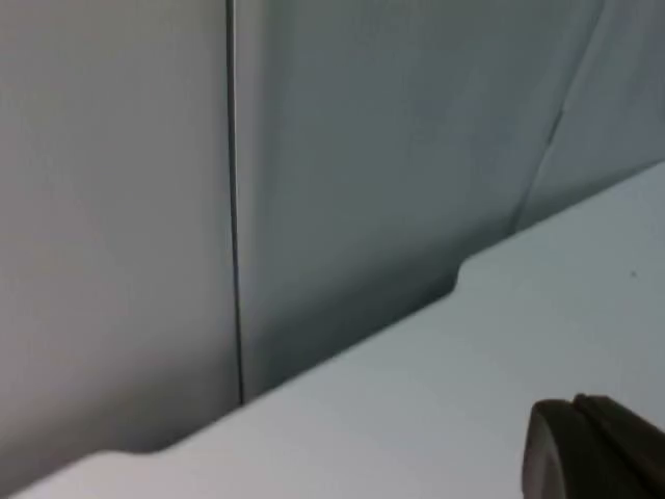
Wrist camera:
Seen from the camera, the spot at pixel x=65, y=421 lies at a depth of fifty-six centimetres.
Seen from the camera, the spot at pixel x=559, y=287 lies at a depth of seventy-four centimetres.
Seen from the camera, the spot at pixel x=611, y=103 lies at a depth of seventy-six centimetres.
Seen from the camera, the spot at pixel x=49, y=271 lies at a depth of forty-six centimetres.
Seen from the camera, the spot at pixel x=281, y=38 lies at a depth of forty-five centimetres.
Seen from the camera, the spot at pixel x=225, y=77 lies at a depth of forty-four centimetres.
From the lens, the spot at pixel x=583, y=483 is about nine centimetres away.
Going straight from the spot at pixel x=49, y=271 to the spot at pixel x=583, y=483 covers forty-four centimetres.
